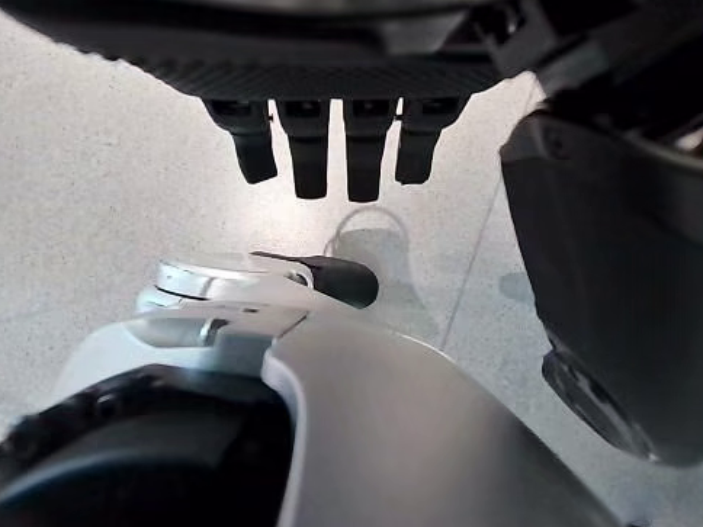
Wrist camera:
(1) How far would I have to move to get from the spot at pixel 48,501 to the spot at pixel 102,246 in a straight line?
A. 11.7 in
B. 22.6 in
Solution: B
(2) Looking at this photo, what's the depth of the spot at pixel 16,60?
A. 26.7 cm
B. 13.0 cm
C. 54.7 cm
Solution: C
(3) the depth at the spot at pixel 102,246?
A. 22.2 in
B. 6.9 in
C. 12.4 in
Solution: A
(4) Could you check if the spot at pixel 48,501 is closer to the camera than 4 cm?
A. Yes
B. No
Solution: B
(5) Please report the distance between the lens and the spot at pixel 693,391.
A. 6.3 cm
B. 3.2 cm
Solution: A
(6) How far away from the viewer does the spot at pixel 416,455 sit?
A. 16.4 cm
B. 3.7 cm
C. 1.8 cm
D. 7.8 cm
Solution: D
